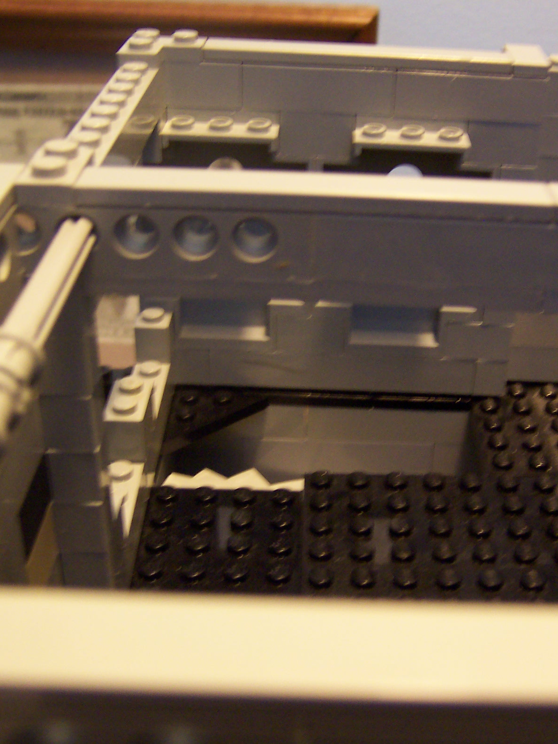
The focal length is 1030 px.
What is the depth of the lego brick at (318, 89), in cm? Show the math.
Edge pixels: (242, 87), (394, 92)
Physical size ≈ 3.2 cm
Apparent size = √((394 − 242)² + (92 − 87)²) = 152 px
Distance = focal length × physical size ÷ apparent size = 1030 × 3.2 ÷ 152 = 21.7 cm
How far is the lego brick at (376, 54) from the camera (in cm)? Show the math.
Edge pixels: (203, 50), (512, 61)
Physical size ≈ 6.6 cm
Apparent size = √((512 − 203)² + (61 − 50)²) = 309 px
Distance = focal length × physical size ÷ apparent size = 1030 × 6.6 ÷ 309 = 22.0 cm
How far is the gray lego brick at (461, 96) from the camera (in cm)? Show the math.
Edge pixels: (394, 92), (549, 99)
Physical size ≈ 3.3 cm
Apparent size = √((549 − 394)² + (99 − 92)²) = 155 px
Distance = focal length × physical size ÷ apparent size = 1030 × 3.3 ÷ 155 = 21.9 cm
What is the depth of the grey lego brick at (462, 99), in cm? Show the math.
Edge pixels: (395, 93), (548, 100)
Physical size ≈ 3.3 cm
Apparent size = √((548 − 395)² + (100 − 93)²) = 153 px
Distance = focal length × physical size ÷ apparent size = 1030 × 3.3 ÷ 153 = 22.2 cm
